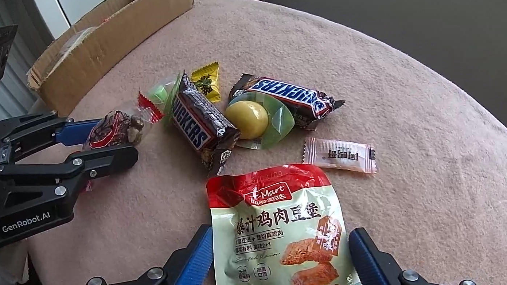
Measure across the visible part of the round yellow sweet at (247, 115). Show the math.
Actual span ≈ 2.7 cm
Opposite edges: (237, 101), (261, 135)
Apparent span = √((261 − 237)² + (135 − 101)²) = 42 px
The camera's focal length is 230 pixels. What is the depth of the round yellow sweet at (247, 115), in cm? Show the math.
Distance from the camera = focal length × actual span ÷ apparent span = 230 × 2.7 ÷ 42 = 14.8 cm
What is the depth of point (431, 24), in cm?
41.3
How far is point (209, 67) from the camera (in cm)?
17.7
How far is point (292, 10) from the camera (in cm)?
23.4
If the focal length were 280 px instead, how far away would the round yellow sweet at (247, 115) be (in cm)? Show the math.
Distance from the camera = focal length × actual span ÷ apparent span = 280 × 2.7 ÷ 42 = 18.0 cm
